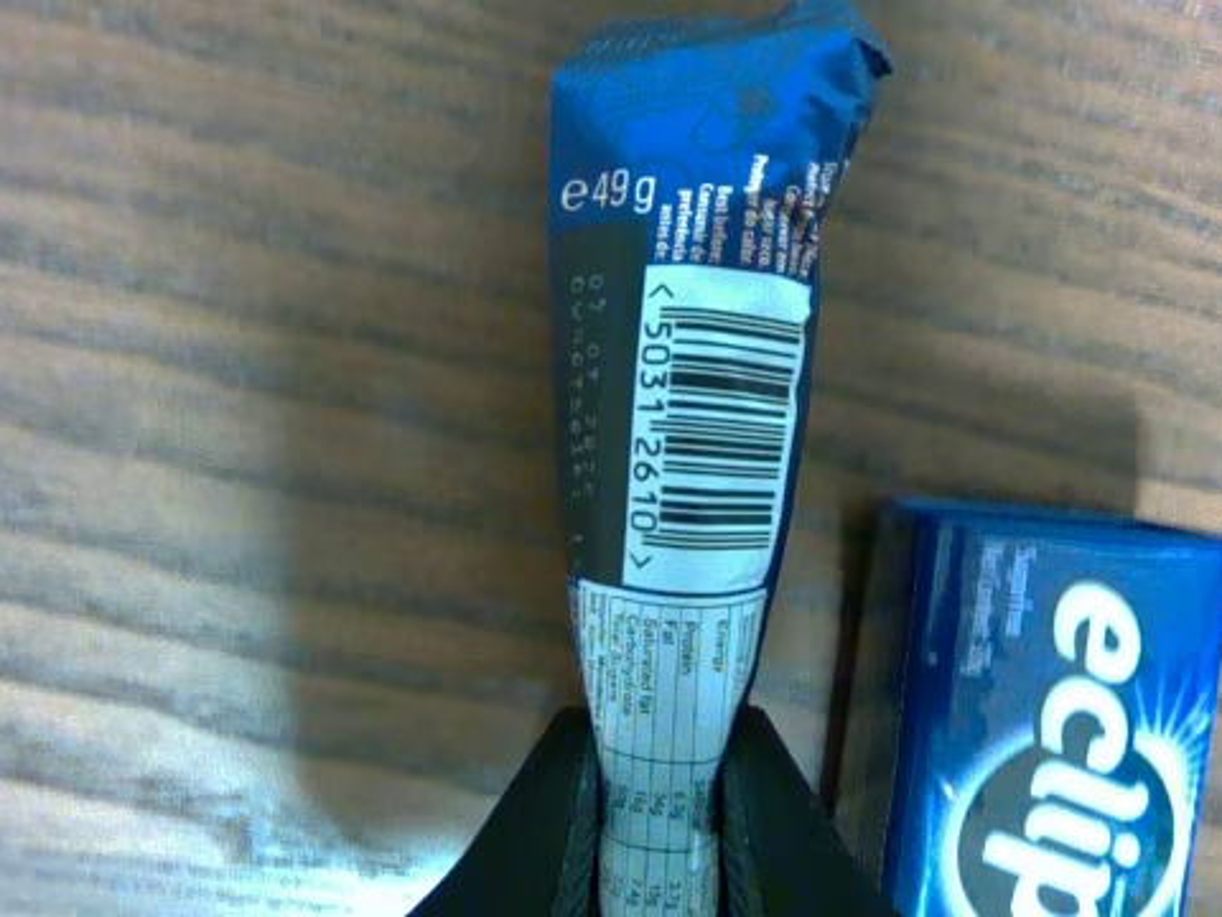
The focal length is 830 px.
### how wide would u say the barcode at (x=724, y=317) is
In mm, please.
About 15 mm.

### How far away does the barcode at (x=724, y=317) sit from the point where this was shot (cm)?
The camera is 8 cm from the barcode at (x=724, y=317).

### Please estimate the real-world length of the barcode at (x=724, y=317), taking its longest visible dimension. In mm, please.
It comes to about 30 mm.

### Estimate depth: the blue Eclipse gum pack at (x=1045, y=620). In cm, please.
Roughly 9 cm.

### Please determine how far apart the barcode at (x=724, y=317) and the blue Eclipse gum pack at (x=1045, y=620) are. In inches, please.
About 2 in.

